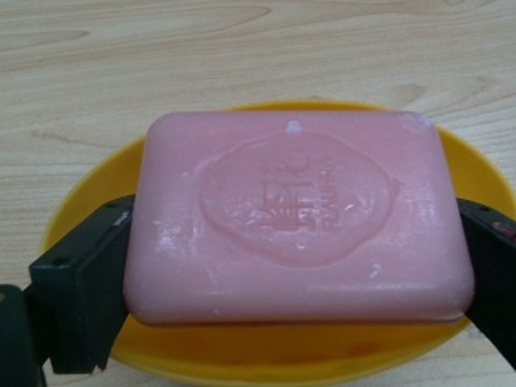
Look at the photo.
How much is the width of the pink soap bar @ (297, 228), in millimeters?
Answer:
49mm
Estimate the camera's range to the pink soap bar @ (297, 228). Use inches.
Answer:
2.9in
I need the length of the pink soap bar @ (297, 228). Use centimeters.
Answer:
7.3cm
